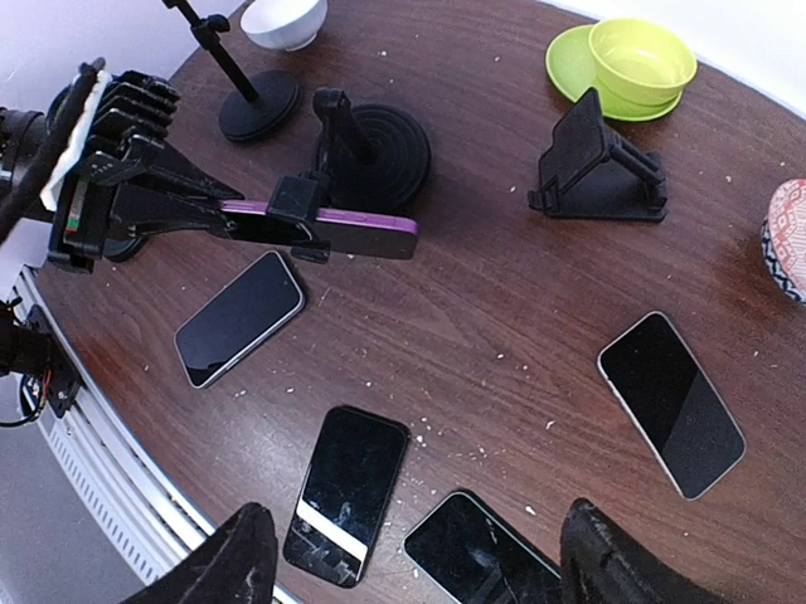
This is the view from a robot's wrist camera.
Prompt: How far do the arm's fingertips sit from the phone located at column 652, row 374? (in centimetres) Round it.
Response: 27

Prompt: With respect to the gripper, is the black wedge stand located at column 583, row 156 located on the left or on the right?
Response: right

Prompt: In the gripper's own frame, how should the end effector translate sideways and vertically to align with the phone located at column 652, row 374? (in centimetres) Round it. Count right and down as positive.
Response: (19, 8)

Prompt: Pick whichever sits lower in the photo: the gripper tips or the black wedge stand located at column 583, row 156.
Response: the gripper tips

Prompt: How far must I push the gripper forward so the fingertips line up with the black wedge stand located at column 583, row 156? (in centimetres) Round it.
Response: 24

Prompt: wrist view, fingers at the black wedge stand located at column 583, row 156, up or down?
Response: up

